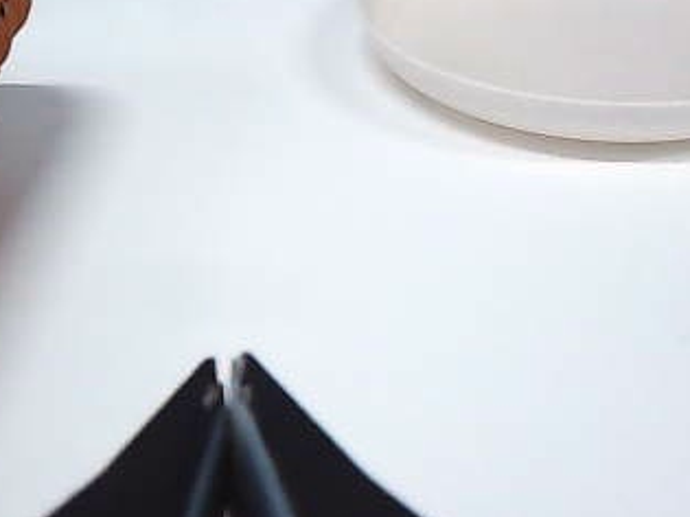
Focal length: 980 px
From the look of it, the surface at <117, 331> is 30.9 centimeters from the camera.
The distance between the lens and the surface at <531, 263> is 33.2 centimeters.
The distance from the camera to the surface at <141, 119> comes out to 41.7 centimeters.
The depth at the surface at <340, 480> is 9.7 centimeters.
Measured from the camera, the closer of the surface at <77, 40> and the surface at <419, 415> is the surface at <419, 415>.
Seen from the camera, the surface at <570, 1> lies at a depth of 48.1 centimeters.
The surface at <77, 40> and the surface at <419, 415> sit about 29.7 centimeters from each other.
